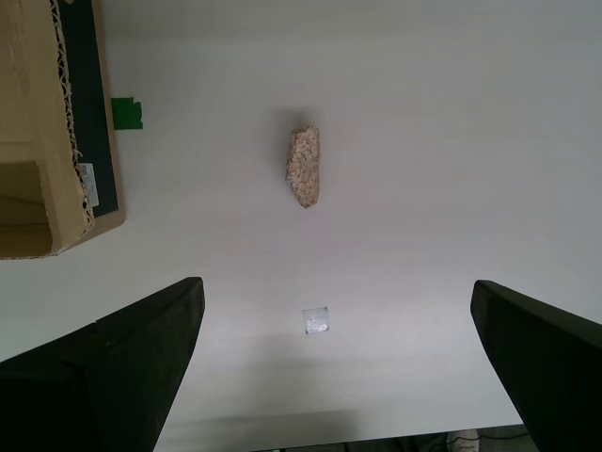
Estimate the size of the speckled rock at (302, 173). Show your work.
Real size ≈ 6.5 cm
Edge pixels: (302, 128), (302, 206)
Apparent size = 206 − 128 = 78 px
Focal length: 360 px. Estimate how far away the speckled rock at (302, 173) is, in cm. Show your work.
Depth = focal length × real size / apparent size = 360 × 6.5 / 78 = 30.0 cm
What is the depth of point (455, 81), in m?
0.33
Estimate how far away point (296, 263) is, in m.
0.34
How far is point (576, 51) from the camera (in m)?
0.34
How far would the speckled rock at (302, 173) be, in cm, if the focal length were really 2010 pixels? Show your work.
Depth = focal length × real size / apparent size = 2010 × 6.5 / 78 = 167.5 cm
